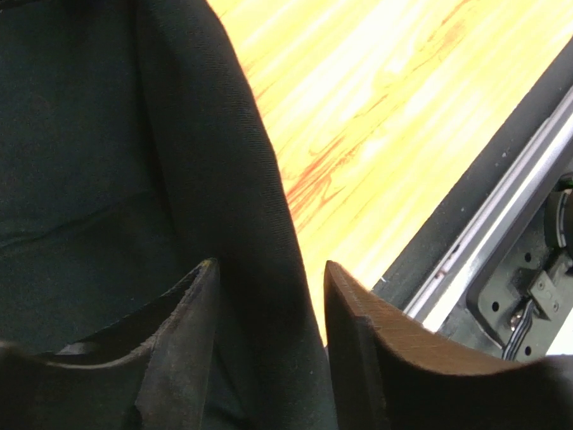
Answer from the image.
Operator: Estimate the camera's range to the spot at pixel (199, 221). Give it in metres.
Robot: 0.163 metres
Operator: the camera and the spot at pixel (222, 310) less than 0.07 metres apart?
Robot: No
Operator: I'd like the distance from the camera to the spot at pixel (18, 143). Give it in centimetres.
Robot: 15.0 centimetres
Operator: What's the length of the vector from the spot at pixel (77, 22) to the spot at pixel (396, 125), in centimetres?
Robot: 16.1 centimetres
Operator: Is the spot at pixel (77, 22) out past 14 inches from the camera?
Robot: No
